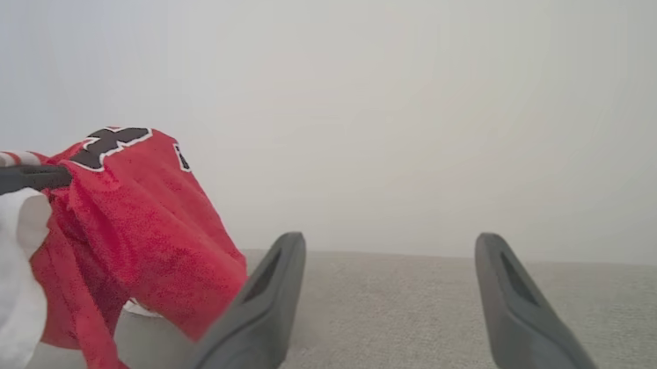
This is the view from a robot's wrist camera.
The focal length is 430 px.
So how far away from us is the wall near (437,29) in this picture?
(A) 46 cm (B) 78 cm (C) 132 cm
(A)

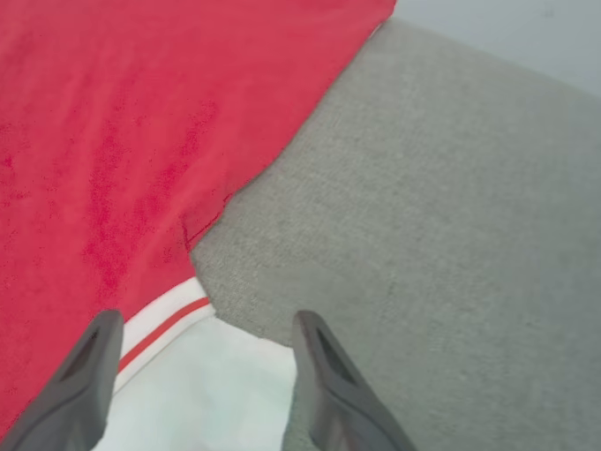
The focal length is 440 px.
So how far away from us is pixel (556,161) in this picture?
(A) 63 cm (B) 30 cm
(B)

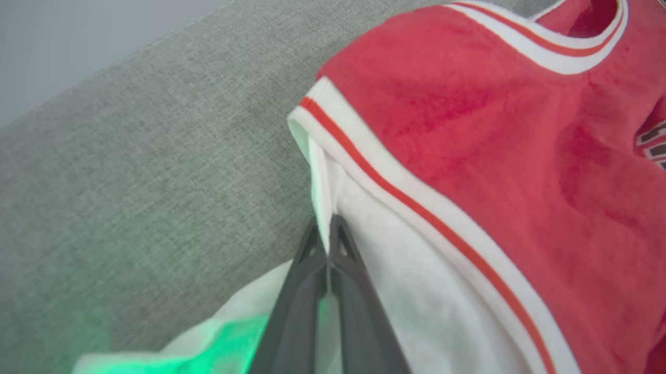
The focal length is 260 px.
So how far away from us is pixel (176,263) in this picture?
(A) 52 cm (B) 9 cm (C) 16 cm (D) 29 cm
(B)

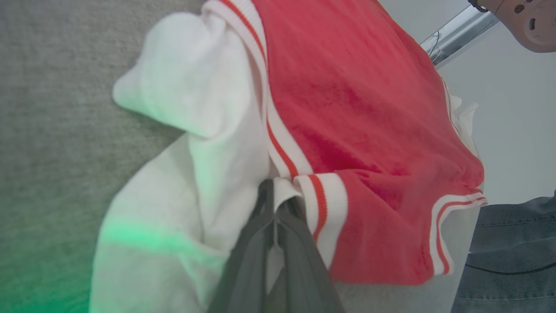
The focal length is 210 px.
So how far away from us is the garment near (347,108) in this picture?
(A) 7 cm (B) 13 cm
(B)

